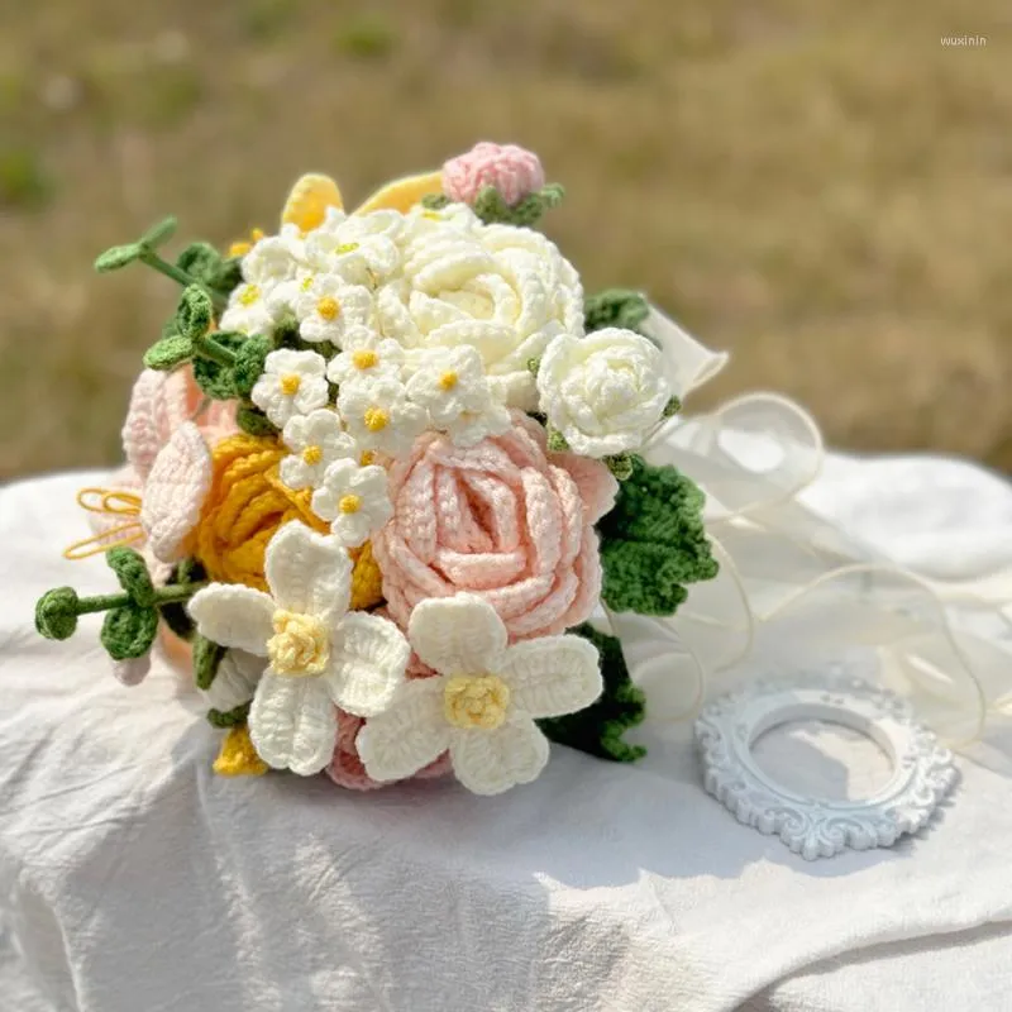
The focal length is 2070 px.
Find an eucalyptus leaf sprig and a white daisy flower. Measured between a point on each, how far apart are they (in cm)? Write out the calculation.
Eucalyptus leaf sprig: pixel (118, 607), depth ≈ 74.6 cm
White daisy flower: pixel (305, 649), depth ≈ 71.8 cm
Offset in the image plane ≈ 7.1 cm
Depth offset = 74.6 − 71.8 = 2.8 cm
Straight-line distance = √(offset in the image plane² + depth offset²) = √(7.1² + 2.8²) = 7.6 cm
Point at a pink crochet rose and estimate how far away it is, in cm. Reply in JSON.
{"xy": [496, 528], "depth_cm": 71.6}
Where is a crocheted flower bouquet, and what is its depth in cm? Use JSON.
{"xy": [396, 488], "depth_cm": 72.1}
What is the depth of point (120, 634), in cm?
74.3
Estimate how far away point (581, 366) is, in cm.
72.4
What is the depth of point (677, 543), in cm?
75.0
